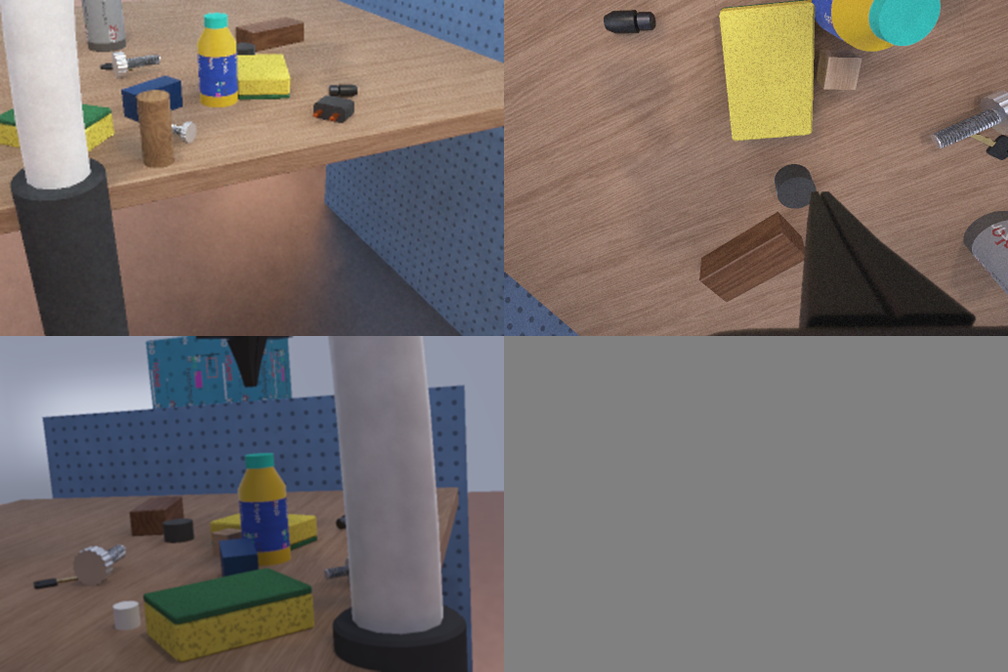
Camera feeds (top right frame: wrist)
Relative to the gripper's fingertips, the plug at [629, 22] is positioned 0.112 meters left, 0.043 meters up and 0.168 meters forward.
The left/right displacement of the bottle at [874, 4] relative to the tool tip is 0.042 meters right.
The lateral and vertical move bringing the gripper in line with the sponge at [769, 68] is 0.002 meters left and 0.009 meters up.
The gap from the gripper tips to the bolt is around 0.262 meters.
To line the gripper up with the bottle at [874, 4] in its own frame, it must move 0.064 meters up.
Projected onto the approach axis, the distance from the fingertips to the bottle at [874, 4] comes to 0.081 meters.
